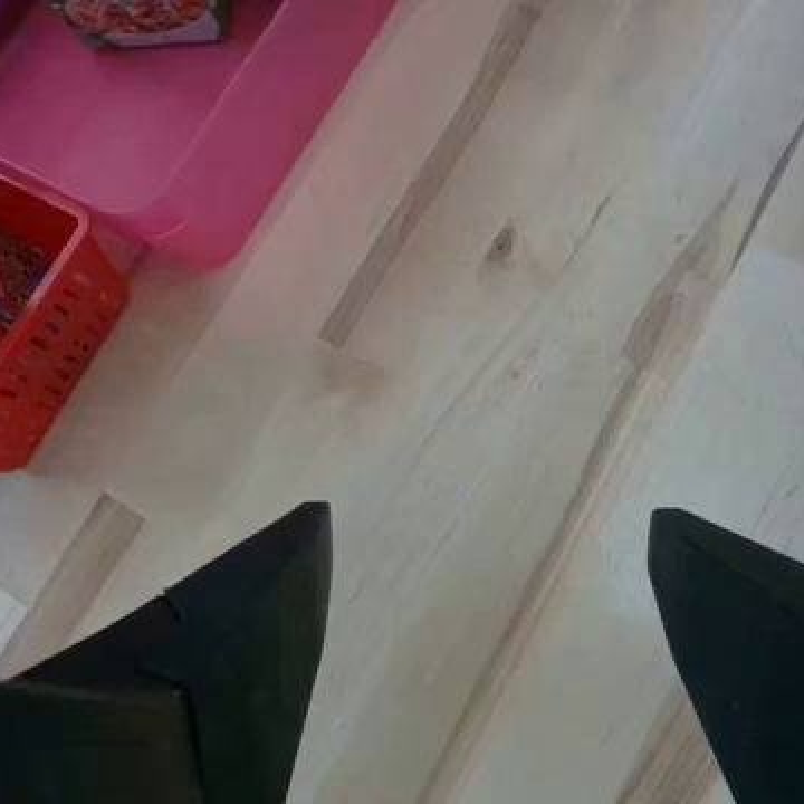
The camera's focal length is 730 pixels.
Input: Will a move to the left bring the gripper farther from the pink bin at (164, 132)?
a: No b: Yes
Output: a
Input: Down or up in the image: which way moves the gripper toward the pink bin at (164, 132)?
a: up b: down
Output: a
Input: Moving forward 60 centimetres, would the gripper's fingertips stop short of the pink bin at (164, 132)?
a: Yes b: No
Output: b
